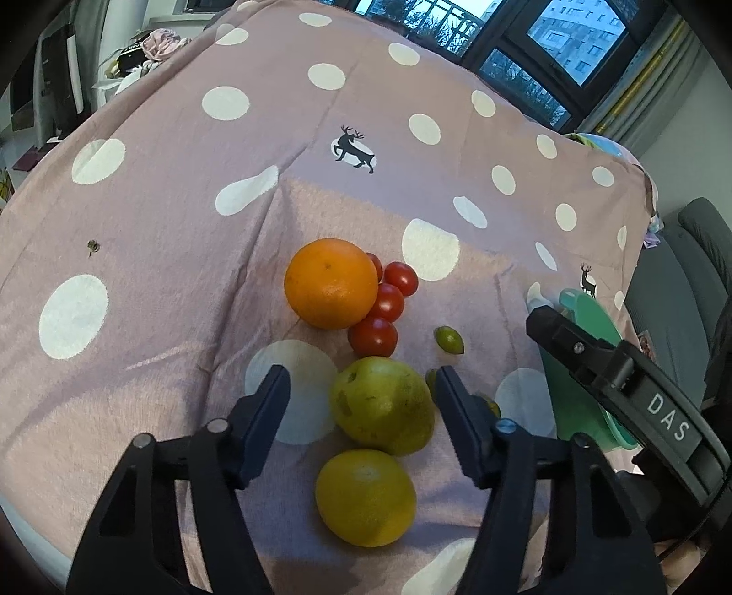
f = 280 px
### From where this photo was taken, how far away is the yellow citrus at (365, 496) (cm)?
10.3

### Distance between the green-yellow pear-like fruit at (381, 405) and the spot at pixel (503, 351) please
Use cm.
15.8

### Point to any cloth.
(183, 184)

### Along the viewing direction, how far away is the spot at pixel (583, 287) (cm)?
50.8

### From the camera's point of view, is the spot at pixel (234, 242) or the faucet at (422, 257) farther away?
Not in frame.

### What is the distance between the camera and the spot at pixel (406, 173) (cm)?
37.2

